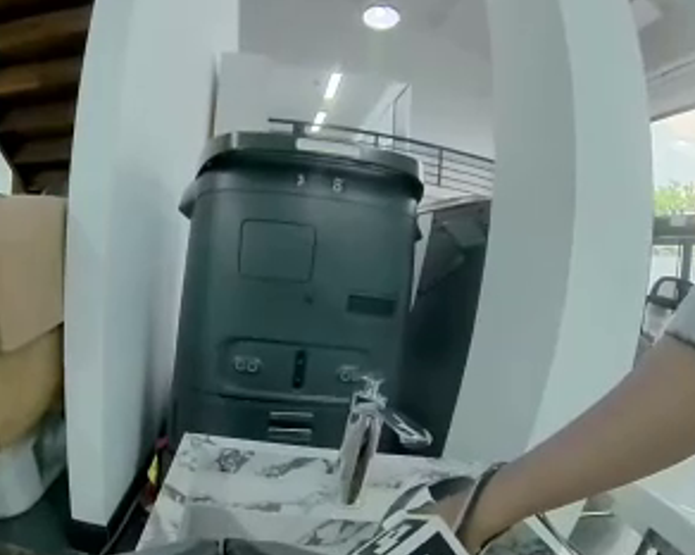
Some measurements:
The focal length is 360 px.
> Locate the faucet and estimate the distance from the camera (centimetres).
360,439, 42.2 centimeters
